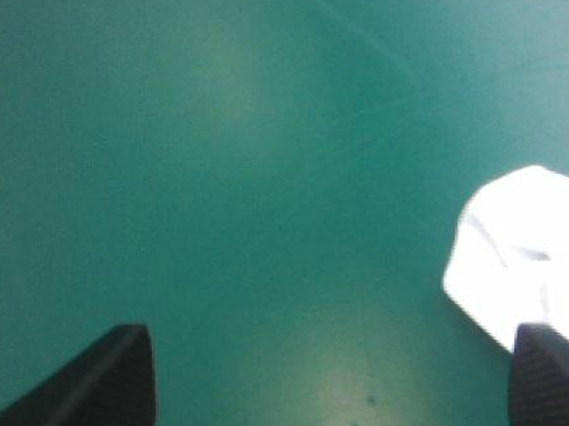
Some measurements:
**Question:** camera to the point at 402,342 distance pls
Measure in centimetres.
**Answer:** approx. 26.7 cm

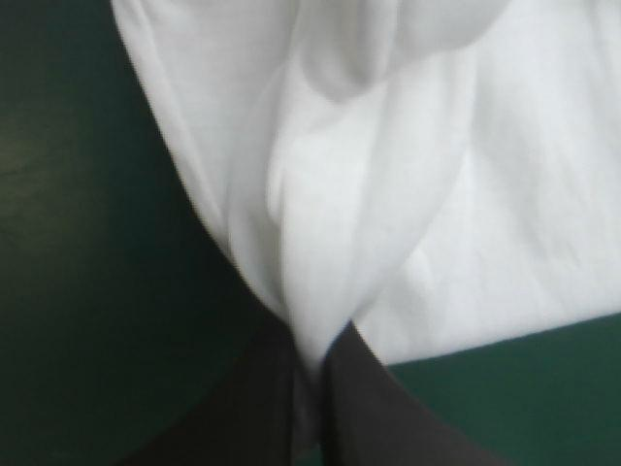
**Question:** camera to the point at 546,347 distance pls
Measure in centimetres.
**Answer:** approx. 15.4 cm

